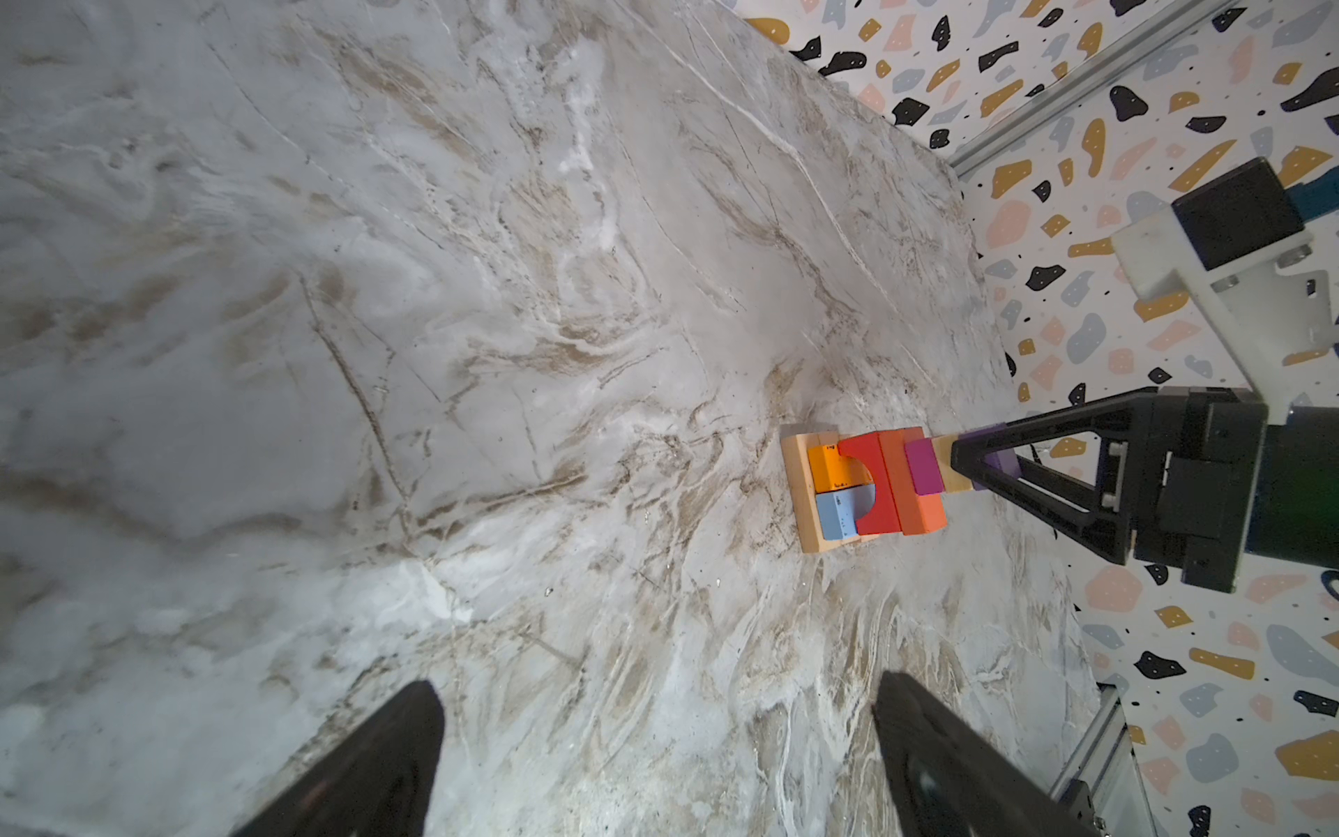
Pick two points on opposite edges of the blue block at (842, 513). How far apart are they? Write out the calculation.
True size ≈ 3.3 cm
Edge pixels: (819, 518), (870, 509)
Apparent size = √((870 - 819)² + (518 - 509)²) = 52 px
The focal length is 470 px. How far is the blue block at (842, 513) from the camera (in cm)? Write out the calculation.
Depth = focal length · true size / apparent size = 470 · 3.3 / 52 = 29.8 cm
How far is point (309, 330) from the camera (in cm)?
18.4
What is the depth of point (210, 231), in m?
0.172
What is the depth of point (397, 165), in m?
0.218
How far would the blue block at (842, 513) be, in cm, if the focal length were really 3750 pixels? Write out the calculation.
Depth = focal length · true size / apparent size = 3750 · 3.3 / 52 = 238.0 cm
